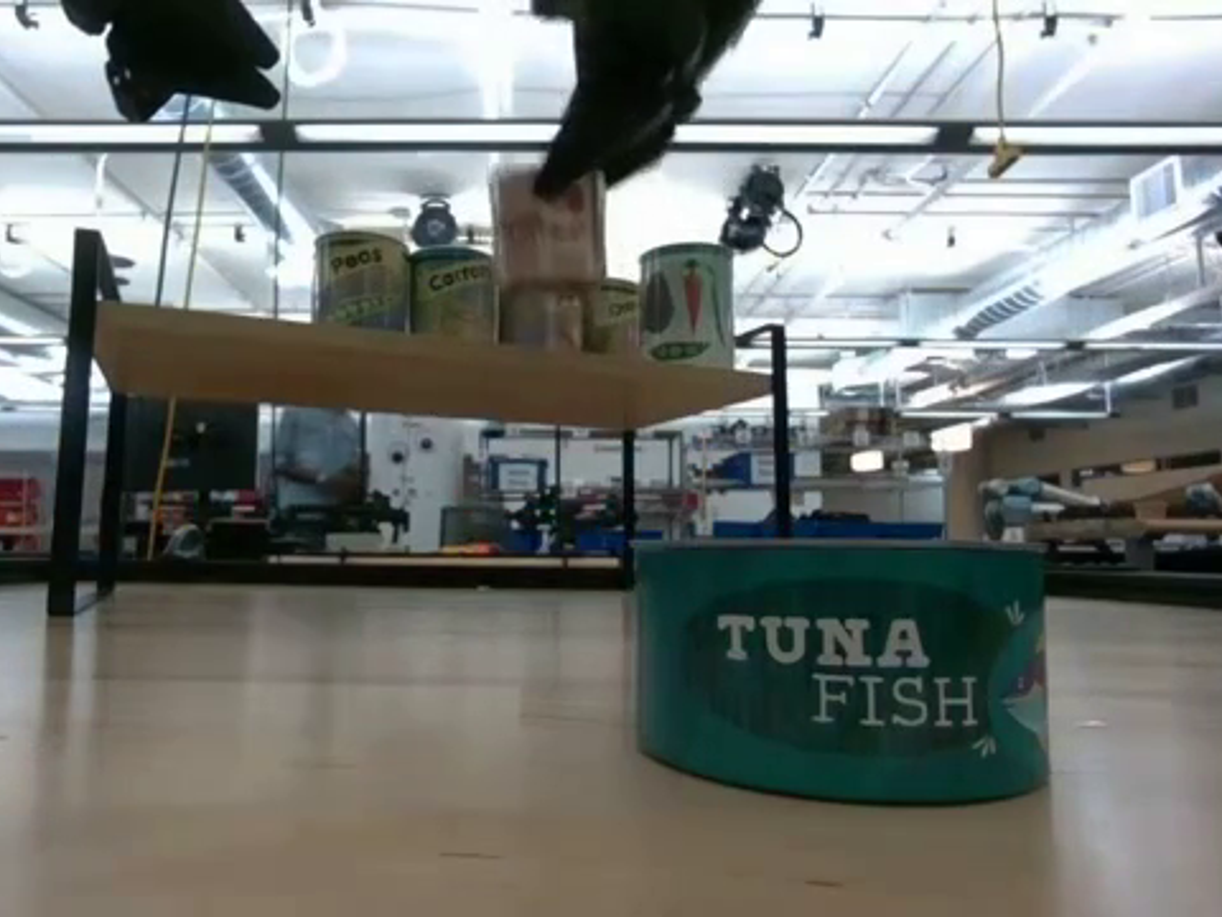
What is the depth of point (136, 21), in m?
0.437
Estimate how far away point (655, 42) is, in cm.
35.9
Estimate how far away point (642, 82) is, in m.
0.389
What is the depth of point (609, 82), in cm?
41.2
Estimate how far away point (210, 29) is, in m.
0.387
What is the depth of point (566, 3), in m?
0.454
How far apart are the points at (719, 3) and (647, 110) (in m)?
0.074
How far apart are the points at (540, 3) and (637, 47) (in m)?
0.110
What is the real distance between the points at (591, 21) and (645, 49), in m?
0.099
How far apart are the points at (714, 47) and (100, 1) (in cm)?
31.4
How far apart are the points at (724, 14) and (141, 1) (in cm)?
28.1
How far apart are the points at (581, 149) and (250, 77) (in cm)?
17.8
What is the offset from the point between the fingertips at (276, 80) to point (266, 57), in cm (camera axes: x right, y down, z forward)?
0.1, -0.2, -2.1
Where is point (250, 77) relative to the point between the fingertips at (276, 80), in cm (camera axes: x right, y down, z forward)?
-1.7, -0.8, 1.4
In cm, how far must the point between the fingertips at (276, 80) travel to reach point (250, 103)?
2.3
